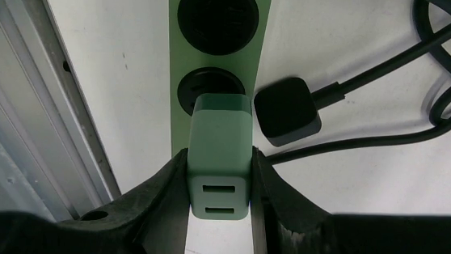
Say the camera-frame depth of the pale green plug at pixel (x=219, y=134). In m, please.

It's about 0.131 m away.

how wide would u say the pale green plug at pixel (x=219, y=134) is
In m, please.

Somewhere near 0.024 m.

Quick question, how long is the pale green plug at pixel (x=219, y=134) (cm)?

Approximately 5.5 cm.

